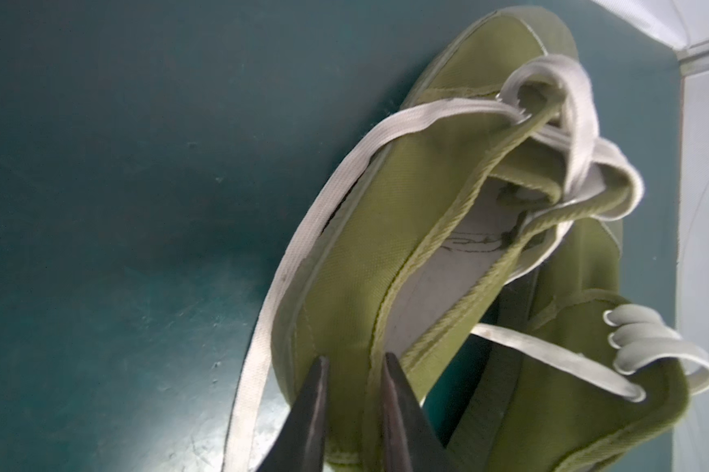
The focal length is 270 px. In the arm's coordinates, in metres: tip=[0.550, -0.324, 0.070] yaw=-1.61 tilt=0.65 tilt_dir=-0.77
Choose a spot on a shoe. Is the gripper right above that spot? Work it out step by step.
Shoe: pixel (462, 190)
Going straight down, the gripper lands at: (354, 375)
Offset right in the picture ≈ 0.036 m
Offset up in the picture ≈ 0.061 m
Picture right, in the arm's axes = (cos(yaw), sin(yaw)) = (cos(-1.61), sin(-1.61)) = (-0.039, -0.999)
Picture up, in the arm's axes = (-sin(yaw), cos(yaw)) = (0.999, -0.039)
Move = offset right × picture right + offset up × picture up = 0.036 × (-0.039, -0.999) + 0.061 × (0.999, -0.039) = (0.060, -0.038) m
New position = tip + move = (0.550, -0.324) + (0.060, -0.038) = (0.610, -0.362) m
Distance to move = √(0.060² + (-0.038)²) = 0.071 m
Lined up (within 0.02 m)? 0.071 ≥ 0.02, so no
